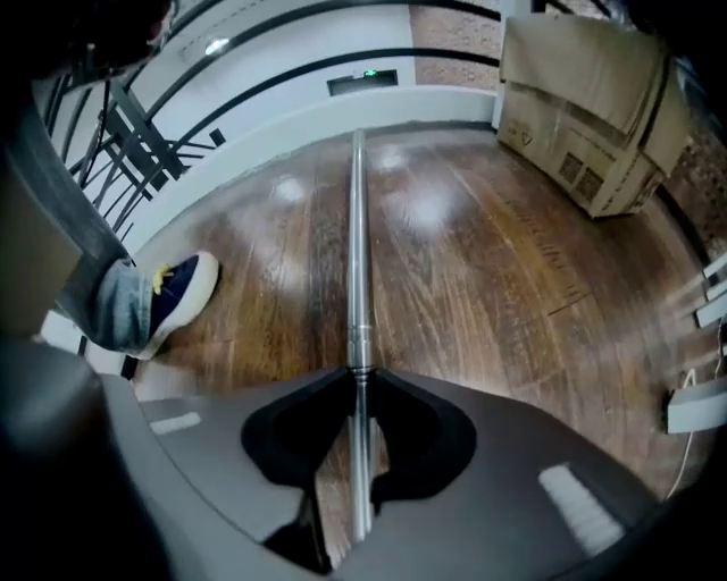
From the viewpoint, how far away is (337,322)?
0.15 m

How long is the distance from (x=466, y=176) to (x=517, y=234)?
131 millimetres

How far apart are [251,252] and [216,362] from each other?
15.8cm

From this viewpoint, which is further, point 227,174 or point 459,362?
point 227,174

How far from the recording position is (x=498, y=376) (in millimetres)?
105

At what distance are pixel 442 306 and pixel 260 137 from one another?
2.219 feet

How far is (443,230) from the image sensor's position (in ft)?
0.59

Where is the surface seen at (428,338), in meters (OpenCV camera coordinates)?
(0.053, 0.046, 0.131)

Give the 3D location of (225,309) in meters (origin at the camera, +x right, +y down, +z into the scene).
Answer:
(-0.182, 0.035, 0.189)

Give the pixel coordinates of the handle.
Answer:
(357, 228)

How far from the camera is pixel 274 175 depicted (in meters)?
0.36

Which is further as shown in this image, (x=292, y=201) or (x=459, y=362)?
(x=292, y=201)

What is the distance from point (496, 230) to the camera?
0.17 m

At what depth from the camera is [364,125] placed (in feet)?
1.35

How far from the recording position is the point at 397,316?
0.477 feet

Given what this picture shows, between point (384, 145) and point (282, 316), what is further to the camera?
point (384, 145)

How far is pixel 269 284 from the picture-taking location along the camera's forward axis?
0.19 metres

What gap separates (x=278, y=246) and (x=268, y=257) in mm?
20
